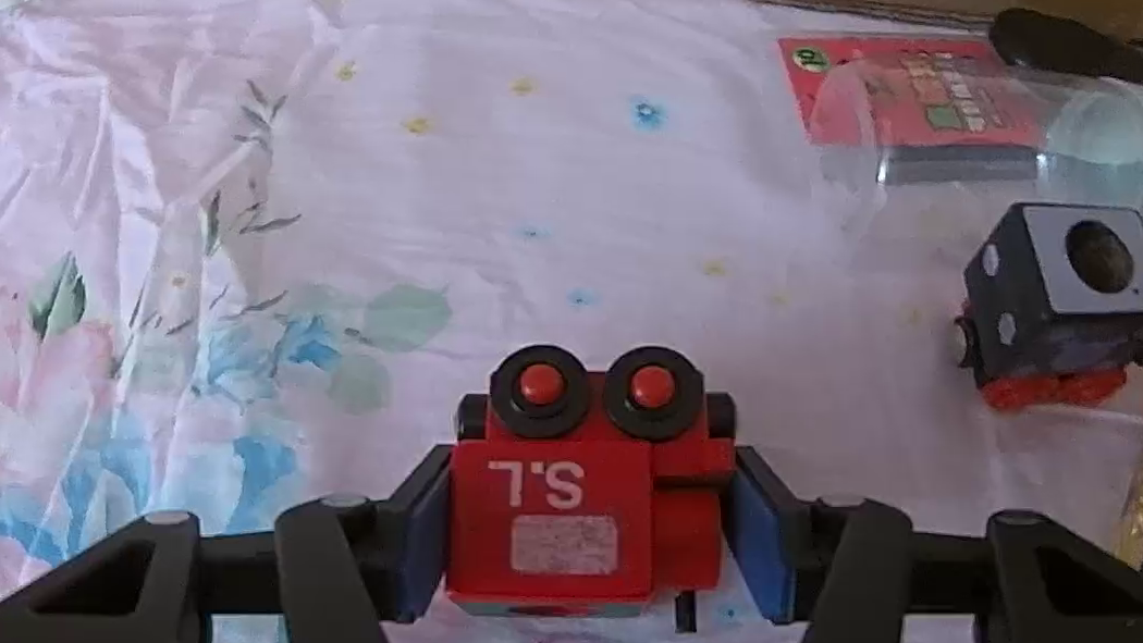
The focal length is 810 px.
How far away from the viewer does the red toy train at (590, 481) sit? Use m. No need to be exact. 0.13 m
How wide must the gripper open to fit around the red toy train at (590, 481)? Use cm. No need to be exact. 5 cm
